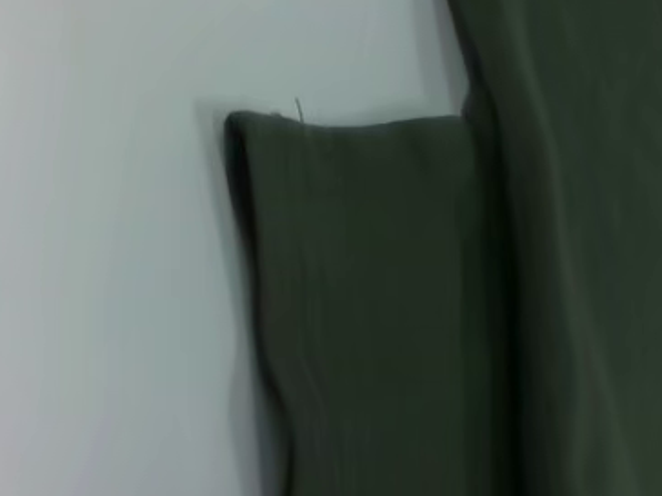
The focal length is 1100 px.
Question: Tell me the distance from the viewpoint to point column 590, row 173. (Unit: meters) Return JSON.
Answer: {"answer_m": 0.342}

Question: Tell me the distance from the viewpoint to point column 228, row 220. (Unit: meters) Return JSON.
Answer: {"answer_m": 0.237}

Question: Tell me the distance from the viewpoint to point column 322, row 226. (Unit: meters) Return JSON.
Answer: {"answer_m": 0.253}

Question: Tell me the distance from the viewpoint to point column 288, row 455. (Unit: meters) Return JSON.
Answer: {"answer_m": 0.224}

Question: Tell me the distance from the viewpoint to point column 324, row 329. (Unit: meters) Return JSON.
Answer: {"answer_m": 0.241}

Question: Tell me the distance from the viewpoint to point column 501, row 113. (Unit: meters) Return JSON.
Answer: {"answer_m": 0.306}

